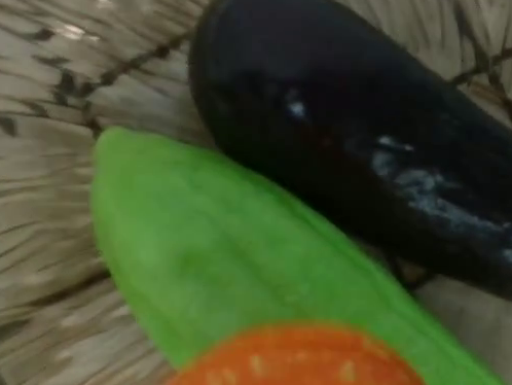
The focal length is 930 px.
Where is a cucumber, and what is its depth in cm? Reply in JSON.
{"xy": [194, 241], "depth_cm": 17.6}
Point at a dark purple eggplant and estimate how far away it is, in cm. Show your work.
Pixel: (431, 179)
Opposite edges: (419, 264), (508, 128)
Apparent size = √((508 - 419)² + (264 - 128)²) = 163 px
Real size ≈ 3.3 cm
Depth = focal length · real size / apparent size = 930 · 3.3 / 163 = 18.8 cm
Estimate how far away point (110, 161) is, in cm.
18.6
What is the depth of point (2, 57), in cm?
19.1
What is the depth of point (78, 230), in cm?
20.5
